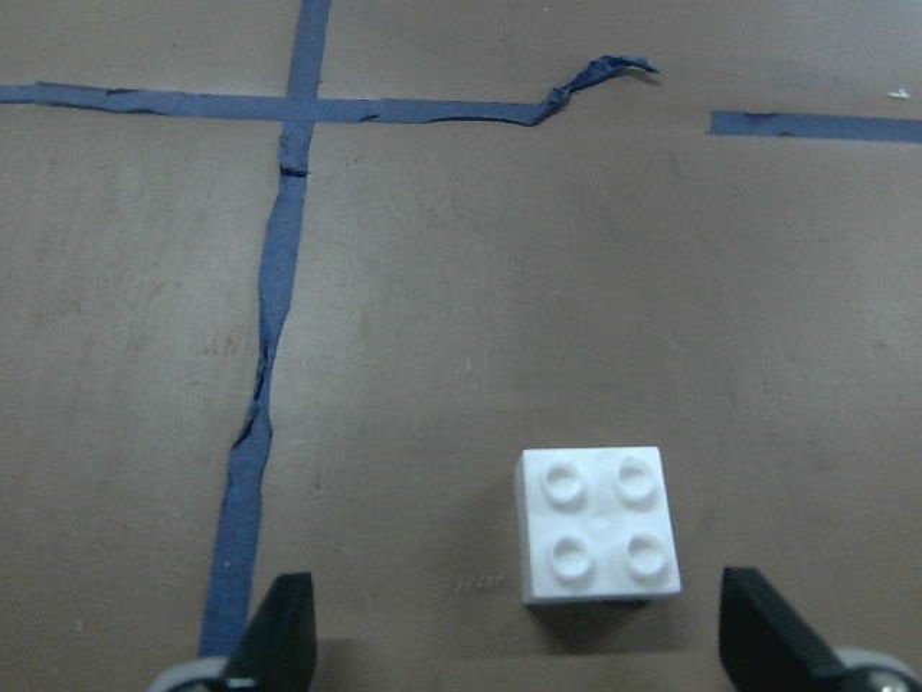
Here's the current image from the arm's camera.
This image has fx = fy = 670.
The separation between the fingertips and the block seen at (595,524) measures 30 millimetres.
